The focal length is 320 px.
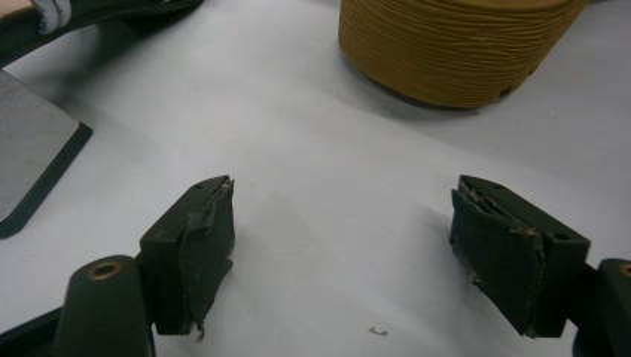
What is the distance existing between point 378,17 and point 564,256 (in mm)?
94

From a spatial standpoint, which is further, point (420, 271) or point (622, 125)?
point (622, 125)

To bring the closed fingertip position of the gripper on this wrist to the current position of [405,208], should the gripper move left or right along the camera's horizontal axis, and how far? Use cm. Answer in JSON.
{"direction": "right", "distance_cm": 2.2}

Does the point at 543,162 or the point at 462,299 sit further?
the point at 543,162

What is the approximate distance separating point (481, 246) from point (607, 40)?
15.8 cm

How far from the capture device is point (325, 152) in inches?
4.91

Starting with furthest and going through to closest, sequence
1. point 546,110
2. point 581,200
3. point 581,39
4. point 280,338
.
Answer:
point 581,39
point 546,110
point 581,200
point 280,338

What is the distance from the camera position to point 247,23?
0.17 metres

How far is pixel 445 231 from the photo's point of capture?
0.349 ft

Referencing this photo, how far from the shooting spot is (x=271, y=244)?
105 millimetres

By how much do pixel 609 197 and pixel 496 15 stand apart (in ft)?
0.25

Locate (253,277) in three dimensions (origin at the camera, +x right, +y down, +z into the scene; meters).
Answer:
(-0.019, 0.031, 0.099)

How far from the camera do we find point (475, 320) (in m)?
0.09

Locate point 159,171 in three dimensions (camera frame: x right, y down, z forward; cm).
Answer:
(-5.8, -0.2, 12.1)

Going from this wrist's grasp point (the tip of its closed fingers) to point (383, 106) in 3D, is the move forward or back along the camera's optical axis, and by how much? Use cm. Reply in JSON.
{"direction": "forward", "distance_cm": 2.5}

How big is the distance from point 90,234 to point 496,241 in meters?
0.12

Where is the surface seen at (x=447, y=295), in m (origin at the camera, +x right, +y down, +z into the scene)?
(0.039, 0.035, 0.095)

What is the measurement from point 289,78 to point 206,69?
0.04 m

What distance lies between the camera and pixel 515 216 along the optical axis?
6.8cm

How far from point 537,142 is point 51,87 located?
21.2 cm

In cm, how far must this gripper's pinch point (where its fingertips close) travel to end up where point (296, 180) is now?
1.7

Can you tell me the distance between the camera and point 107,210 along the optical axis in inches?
4.43

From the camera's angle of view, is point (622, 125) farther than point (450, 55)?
Yes

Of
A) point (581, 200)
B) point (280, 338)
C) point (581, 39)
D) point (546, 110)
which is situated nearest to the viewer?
point (280, 338)

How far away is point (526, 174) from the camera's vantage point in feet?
0.39

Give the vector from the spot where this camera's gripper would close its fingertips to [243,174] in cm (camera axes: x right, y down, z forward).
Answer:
(-3.5, -0.8, 0.7)

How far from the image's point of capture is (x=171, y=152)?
0.13 metres
